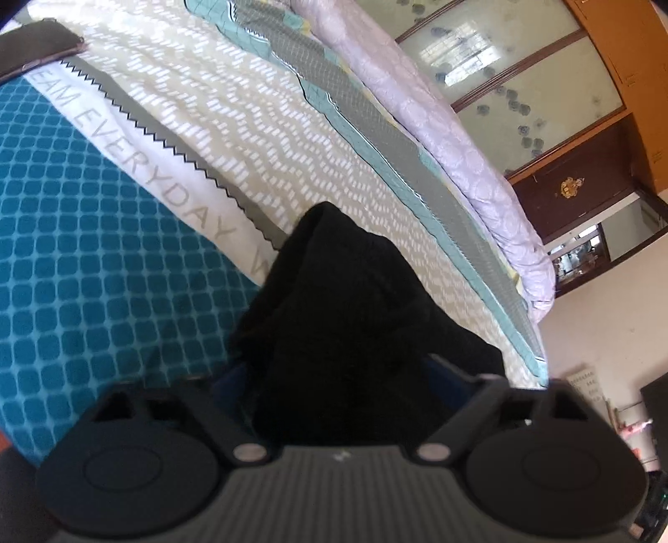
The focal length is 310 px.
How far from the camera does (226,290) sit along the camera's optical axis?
0.147m

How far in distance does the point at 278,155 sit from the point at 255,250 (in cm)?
11.5

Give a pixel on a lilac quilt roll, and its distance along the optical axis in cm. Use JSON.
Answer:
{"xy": [439, 117], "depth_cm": 88.1}

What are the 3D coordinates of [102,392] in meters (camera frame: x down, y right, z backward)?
(0.038, -0.086, -0.082)

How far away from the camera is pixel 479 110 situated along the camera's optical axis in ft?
5.691

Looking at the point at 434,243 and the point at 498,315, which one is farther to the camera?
the point at 498,315

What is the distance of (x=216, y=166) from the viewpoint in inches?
7.13

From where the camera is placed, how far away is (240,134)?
21.8 centimetres

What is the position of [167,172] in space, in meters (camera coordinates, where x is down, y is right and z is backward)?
(-0.065, -0.099, -0.148)

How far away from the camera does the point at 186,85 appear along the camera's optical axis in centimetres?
19.2

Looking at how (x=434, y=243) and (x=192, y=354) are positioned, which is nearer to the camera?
(x=192, y=354)

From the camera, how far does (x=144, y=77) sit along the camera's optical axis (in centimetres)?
15.8

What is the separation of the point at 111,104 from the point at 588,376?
2175mm

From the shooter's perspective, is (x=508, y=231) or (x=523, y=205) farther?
(x=523, y=205)

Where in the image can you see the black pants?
(355,301)

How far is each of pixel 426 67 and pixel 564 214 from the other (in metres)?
1.730

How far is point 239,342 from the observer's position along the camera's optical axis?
5.18 inches

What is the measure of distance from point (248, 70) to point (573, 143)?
2.313m

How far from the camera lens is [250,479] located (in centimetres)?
5.0
